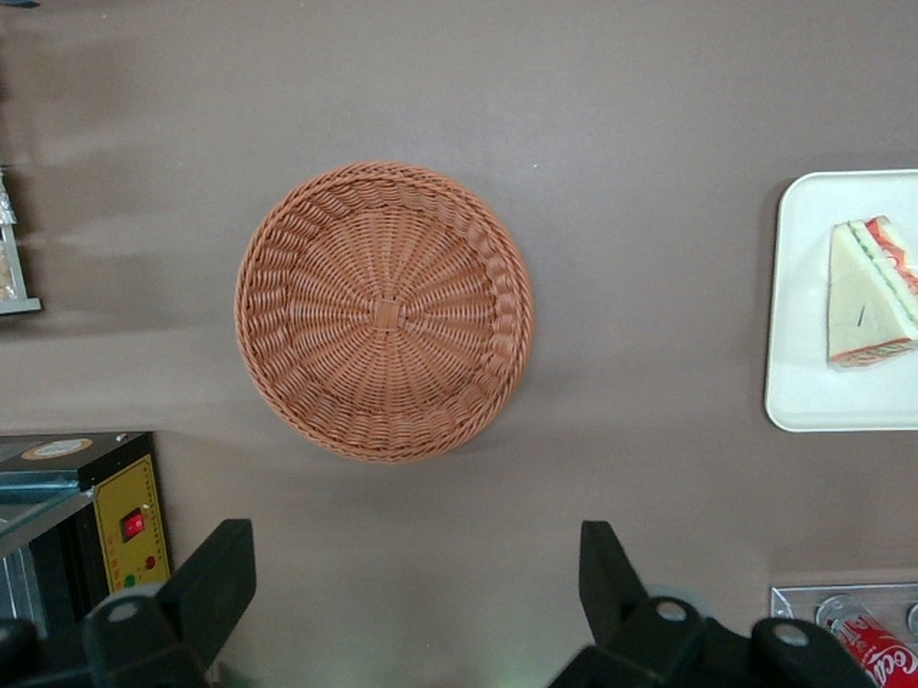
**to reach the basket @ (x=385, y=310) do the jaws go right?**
no

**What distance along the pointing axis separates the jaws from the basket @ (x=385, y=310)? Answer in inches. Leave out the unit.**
16.7

